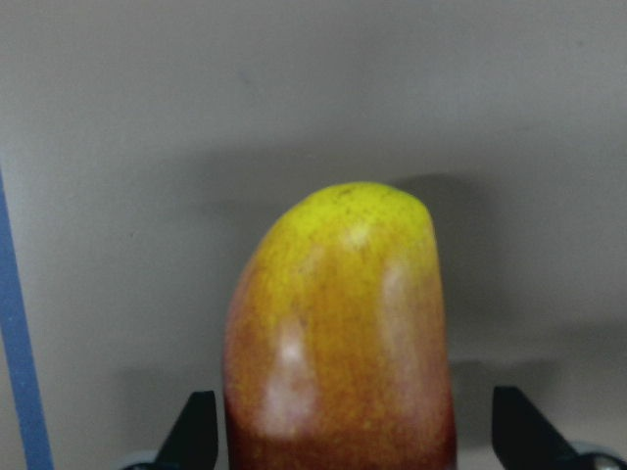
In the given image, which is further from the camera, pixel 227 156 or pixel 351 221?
pixel 227 156

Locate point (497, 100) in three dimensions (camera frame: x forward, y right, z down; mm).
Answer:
(147, 59, -44)

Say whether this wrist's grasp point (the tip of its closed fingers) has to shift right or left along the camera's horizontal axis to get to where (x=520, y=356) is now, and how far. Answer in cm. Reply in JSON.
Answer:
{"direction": "right", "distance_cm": 5.8}

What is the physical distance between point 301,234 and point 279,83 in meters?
0.061

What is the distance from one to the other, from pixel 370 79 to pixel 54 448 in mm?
171

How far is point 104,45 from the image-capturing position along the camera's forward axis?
14.7 cm

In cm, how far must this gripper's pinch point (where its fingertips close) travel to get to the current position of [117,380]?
8.3

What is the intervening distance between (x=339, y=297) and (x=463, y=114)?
0.266 ft

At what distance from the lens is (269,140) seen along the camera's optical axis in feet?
0.491

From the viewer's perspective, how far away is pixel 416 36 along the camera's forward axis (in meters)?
0.145

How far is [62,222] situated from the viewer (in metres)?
0.154

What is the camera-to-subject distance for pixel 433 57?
5.74 inches

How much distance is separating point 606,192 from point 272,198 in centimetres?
11.1

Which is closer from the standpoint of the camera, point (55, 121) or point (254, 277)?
point (254, 277)

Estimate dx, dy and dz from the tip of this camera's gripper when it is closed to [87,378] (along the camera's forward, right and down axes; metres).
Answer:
(0.000, -0.093, -0.007)

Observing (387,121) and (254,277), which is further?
(387,121)

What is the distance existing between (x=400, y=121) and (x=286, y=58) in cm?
4.2

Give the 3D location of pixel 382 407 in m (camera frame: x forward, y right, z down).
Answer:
(0.105, 0.015, 0.040)

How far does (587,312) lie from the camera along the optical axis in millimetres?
155

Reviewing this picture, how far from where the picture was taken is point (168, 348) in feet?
0.521

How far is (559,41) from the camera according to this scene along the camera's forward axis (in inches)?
5.70

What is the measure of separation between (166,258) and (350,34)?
0.313ft

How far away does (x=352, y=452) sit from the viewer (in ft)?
0.341

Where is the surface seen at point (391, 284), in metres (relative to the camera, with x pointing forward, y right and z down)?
(0.108, 0.018, 0.011)
